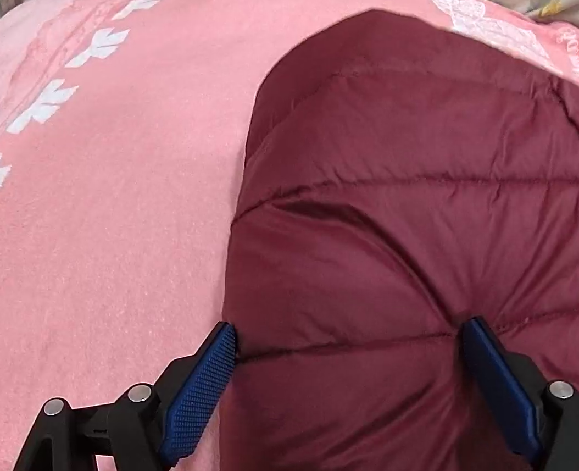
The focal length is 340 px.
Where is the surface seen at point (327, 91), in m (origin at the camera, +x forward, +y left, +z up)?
(0.132, -0.014, 0.060)

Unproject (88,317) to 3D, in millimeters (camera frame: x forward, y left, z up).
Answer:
(196, 139, -55)

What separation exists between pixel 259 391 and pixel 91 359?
0.483 feet

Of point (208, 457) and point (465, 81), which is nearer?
point (465, 81)

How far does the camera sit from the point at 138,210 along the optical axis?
243 millimetres

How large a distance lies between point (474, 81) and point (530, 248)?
81mm

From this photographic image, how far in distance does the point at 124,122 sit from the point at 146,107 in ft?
0.098

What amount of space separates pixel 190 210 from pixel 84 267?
0.306ft

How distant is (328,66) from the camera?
0.468ft

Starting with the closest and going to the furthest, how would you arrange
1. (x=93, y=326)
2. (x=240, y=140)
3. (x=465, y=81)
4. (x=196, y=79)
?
(x=465, y=81)
(x=93, y=326)
(x=240, y=140)
(x=196, y=79)

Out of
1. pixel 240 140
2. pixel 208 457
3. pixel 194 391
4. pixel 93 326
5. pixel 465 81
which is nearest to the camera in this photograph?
pixel 194 391

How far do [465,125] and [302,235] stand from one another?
0.260 ft

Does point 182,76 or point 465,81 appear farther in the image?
point 182,76

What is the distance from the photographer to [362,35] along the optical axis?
5.65 inches

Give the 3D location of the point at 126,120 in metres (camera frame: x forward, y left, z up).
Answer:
(0.317, 0.178, 0.119)

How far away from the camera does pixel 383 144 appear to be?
118 mm

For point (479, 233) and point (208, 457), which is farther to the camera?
point (208, 457)

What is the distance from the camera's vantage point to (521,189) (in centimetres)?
10.9

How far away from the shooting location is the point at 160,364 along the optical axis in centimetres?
17.9

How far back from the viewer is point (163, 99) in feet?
1.089

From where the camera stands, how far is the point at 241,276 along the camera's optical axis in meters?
0.124

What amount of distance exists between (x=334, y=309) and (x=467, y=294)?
0.046 meters

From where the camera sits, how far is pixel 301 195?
118mm
